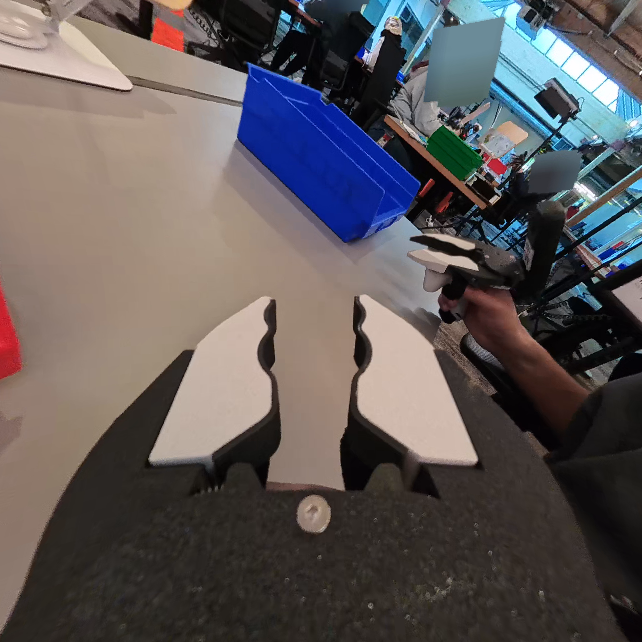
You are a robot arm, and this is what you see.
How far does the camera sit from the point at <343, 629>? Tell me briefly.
Around 38 millimeters.
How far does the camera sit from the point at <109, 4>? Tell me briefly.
Around 2263 millimeters.
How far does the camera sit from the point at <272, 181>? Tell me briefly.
Around 454 millimeters.
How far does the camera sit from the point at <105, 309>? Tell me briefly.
Around 202 millimeters.
